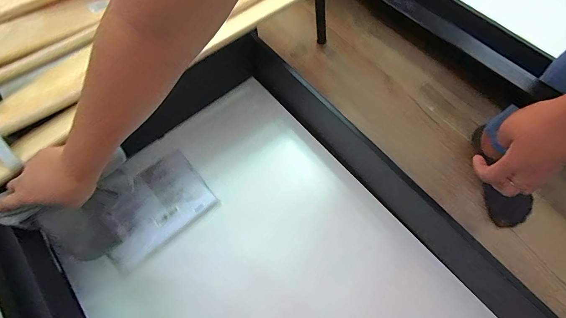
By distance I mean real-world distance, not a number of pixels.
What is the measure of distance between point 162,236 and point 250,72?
1.445ft

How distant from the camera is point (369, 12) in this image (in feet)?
2.784

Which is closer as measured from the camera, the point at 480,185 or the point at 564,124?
the point at 564,124

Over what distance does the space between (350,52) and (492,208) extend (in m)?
0.529

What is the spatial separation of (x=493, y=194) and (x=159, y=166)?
728mm

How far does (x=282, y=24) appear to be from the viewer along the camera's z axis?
2.792 feet

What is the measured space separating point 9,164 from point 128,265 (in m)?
0.268

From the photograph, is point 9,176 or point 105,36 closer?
point 105,36

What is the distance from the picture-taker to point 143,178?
0.651 m

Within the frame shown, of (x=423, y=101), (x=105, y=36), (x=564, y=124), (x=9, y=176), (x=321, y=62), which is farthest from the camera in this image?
(x=321, y=62)

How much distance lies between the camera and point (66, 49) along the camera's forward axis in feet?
1.685

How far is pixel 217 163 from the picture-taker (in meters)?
0.690

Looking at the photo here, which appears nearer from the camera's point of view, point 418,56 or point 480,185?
point 480,185

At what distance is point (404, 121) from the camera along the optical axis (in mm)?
795

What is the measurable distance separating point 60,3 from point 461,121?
2.772 ft

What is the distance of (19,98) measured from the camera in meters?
0.474

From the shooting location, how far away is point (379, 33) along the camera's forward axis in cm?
84.8

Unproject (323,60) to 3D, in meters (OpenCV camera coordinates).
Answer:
(0.116, -0.285, 0.874)

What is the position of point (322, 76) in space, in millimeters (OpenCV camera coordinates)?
(116, -238, 876)

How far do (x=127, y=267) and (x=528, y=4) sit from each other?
4.199 ft

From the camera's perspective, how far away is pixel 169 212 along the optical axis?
2.025 feet

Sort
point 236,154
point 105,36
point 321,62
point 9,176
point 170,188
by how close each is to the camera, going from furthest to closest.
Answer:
point 321,62
point 236,154
point 170,188
point 9,176
point 105,36

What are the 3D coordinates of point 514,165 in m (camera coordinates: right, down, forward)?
(0.285, 0.007, 0.374)
